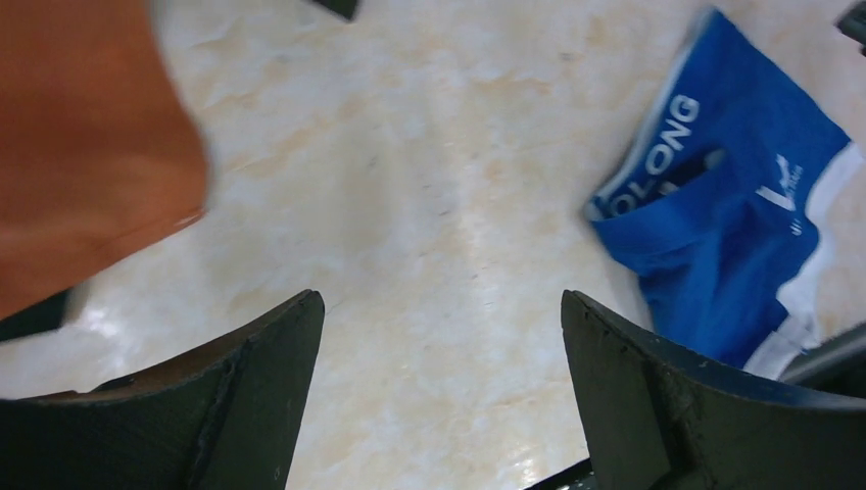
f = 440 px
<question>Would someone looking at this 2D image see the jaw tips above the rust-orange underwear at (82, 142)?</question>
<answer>no</answer>
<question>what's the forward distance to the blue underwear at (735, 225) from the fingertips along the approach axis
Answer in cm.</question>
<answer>12.6 cm</answer>
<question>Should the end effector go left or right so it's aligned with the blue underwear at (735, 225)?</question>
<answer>right</answer>
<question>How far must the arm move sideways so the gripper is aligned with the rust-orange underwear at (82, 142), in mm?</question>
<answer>left 148 mm</answer>
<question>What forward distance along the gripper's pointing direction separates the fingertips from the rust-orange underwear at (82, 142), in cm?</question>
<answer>6.7 cm</answer>
